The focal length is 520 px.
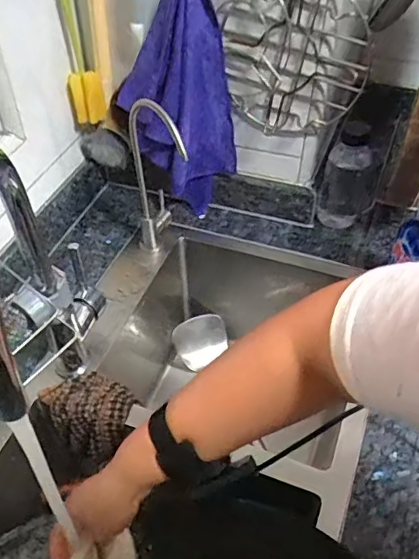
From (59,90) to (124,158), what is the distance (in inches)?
5.60

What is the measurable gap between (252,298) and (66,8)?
62.3 centimetres

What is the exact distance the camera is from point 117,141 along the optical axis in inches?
34.02

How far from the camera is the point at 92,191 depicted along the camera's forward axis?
93.7 cm

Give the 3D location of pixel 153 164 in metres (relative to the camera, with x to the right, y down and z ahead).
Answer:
(-0.090, -0.182, 0.851)

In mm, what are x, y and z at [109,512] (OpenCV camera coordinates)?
(-90, 210, 448)

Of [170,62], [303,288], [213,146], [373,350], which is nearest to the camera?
[373,350]

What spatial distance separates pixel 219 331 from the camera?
920 millimetres

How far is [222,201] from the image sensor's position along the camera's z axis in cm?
89.3

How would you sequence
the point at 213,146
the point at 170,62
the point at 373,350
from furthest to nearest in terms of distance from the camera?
the point at 213,146 → the point at 170,62 → the point at 373,350

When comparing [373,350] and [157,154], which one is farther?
[157,154]

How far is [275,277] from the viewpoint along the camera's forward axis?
1072 mm

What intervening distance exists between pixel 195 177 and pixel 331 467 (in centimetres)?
50.2

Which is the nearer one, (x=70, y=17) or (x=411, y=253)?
(x=411, y=253)

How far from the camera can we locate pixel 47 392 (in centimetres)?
63.8

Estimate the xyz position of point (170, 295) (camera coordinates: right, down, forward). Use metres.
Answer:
(-0.071, 0.029, 0.944)

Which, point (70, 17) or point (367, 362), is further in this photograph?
point (70, 17)

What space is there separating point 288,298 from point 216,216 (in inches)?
12.04

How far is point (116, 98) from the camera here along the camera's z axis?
2.697 feet

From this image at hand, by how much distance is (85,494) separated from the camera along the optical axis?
1.491 feet

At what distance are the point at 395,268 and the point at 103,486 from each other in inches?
11.90

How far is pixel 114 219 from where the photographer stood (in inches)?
35.61

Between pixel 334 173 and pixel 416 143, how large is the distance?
196 mm
